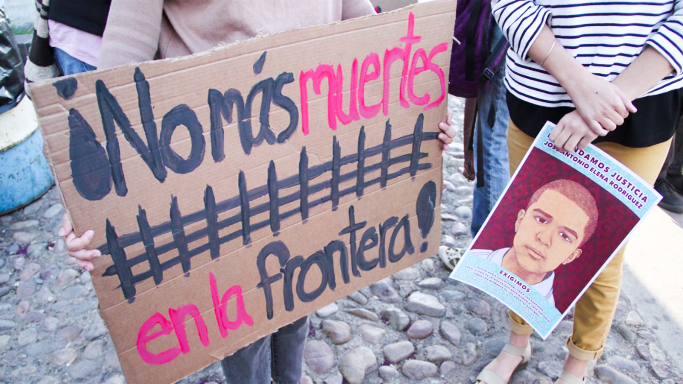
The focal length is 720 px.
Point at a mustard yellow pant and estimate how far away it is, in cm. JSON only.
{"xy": [610, 277], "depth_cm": 199.7}
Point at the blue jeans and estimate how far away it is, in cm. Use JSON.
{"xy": [491, 149], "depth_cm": 241.2}
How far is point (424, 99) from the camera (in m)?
1.846
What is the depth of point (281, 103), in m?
1.638
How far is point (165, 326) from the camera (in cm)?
166.2
